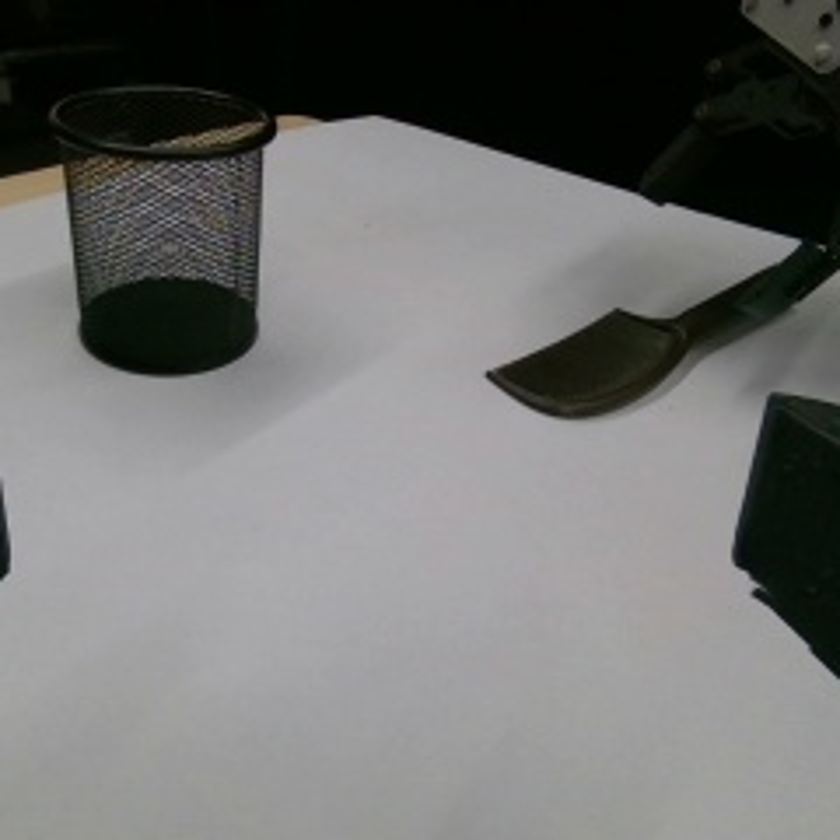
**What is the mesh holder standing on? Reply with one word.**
Table

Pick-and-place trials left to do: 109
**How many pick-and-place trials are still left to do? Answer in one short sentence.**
There are 109 trials left to do.

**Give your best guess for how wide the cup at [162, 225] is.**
Looks like 7.6 centimeters.

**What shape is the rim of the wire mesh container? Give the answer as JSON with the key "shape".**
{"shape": "round"}

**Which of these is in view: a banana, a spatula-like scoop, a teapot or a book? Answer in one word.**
Scoop

